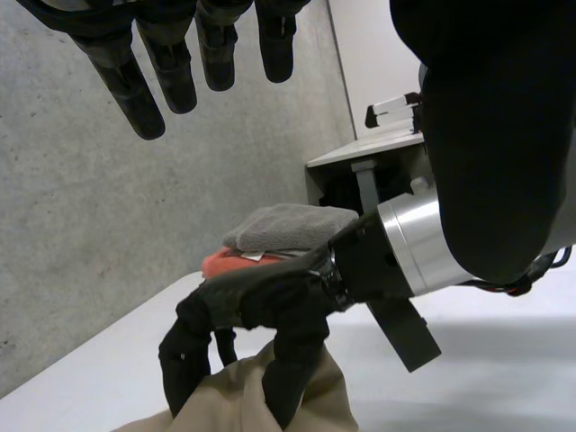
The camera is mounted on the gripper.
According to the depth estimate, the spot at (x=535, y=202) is 5.4 inches from the camera.
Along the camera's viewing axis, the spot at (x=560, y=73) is 4.5 inches out.
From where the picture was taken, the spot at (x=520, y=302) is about 17.3 inches away.
